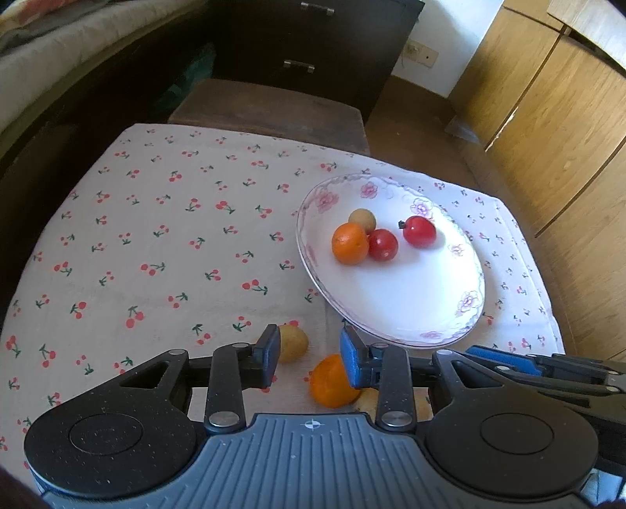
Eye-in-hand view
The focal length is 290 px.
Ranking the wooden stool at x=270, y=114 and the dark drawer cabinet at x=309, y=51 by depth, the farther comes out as the dark drawer cabinet.
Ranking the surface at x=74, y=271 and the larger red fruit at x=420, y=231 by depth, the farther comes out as the larger red fruit at x=420, y=231.
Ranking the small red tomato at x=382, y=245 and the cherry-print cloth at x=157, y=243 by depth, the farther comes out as the small red tomato.
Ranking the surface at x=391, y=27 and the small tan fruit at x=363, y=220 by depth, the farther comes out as the surface at x=391, y=27.
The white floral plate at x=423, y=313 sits two hundred forty-three millimetres from the camera.
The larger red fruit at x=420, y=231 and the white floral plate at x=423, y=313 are eighty-one millimetres apart.
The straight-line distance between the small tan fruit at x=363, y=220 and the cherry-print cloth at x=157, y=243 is one hundred eighty-one millimetres.
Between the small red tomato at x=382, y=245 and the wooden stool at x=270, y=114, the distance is two hundred sixty-one millimetres.
